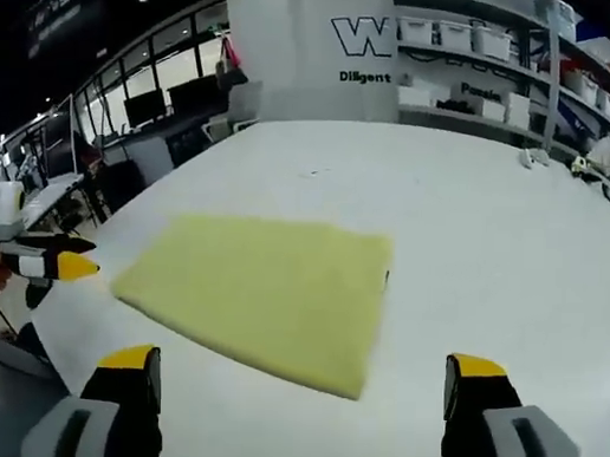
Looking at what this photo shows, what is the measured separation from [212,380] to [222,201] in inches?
14.28

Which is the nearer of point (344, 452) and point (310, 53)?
point (344, 452)

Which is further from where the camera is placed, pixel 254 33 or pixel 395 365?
pixel 254 33

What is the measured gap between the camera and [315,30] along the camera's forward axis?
2010 mm

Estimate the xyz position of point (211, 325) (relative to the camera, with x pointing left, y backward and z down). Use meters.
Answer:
(0.103, -0.246, 0.106)

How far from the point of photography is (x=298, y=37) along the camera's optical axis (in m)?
2.010

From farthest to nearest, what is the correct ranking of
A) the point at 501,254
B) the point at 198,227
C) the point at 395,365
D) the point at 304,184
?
the point at 304,184 → the point at 198,227 → the point at 501,254 → the point at 395,365

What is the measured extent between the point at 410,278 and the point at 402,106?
1.901m

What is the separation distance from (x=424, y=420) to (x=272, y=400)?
5.31 inches

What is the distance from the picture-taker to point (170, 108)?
3.281 meters

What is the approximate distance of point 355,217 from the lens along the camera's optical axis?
39.2 cm

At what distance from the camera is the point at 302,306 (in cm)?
26.1

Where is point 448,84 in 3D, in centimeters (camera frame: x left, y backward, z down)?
(-147.6, -193.7, -149.9)

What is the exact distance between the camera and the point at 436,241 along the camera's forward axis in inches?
12.93

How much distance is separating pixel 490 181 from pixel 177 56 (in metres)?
4.329

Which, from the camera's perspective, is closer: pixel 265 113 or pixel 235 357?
pixel 235 357

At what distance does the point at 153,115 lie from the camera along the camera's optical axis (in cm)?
235.6

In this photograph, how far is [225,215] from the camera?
0.436 meters

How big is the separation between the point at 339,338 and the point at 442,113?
6.776 ft

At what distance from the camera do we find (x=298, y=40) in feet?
6.669

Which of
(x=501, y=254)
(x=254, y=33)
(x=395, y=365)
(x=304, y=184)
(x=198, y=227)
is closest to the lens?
(x=395, y=365)

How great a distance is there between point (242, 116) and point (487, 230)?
2252mm

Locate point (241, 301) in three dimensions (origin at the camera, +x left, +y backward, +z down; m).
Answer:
(0.072, -0.271, 0.084)
